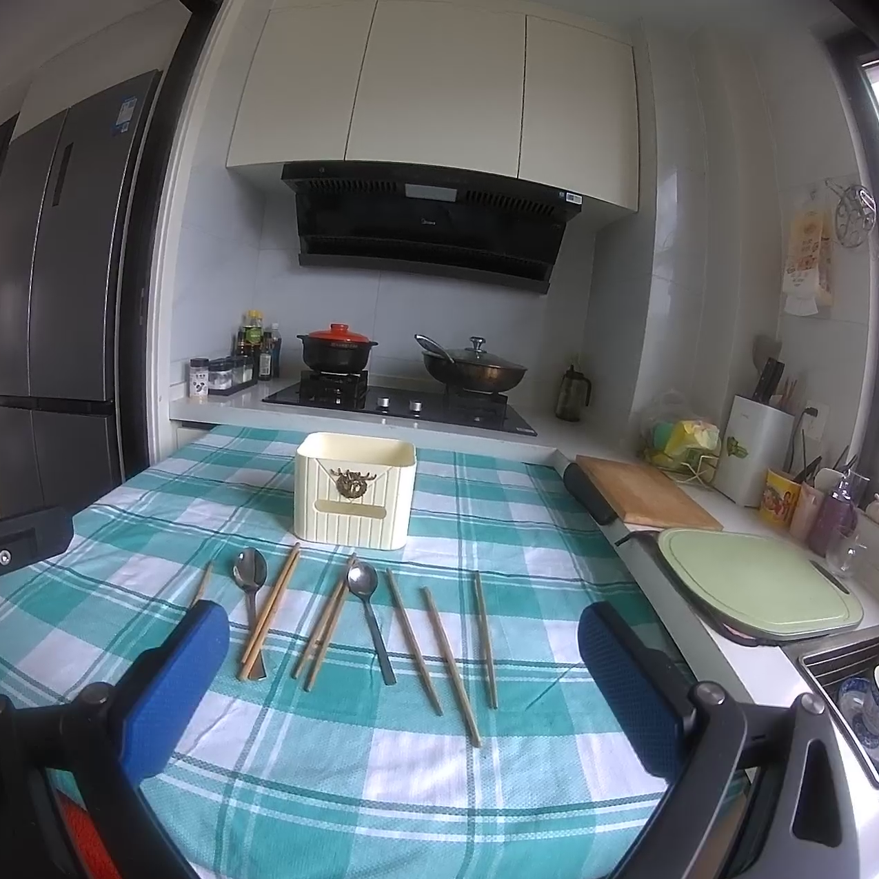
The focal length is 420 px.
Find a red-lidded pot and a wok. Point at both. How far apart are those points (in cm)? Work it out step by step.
Red-lidded pot: at (334, 349), depth ~ 119.8 cm
Wok: at (468, 368), depth ~ 113.5 cm
Gap in the image plane ~ 39.0 cm
Depth gap = 119.8 - 113.5 = 6.3 cm
Distance = sqrt(gap in the image plane**2 + depth gap**2) = sqrt(39.0**2 + 6.3**2) = 39.5 cm
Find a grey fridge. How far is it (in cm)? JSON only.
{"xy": [73, 462], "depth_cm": 105.5}
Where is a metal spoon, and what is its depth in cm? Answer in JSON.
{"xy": [360, 577], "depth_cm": 49.2}
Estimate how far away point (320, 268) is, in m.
1.428
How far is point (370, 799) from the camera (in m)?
0.239
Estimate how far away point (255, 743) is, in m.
0.271
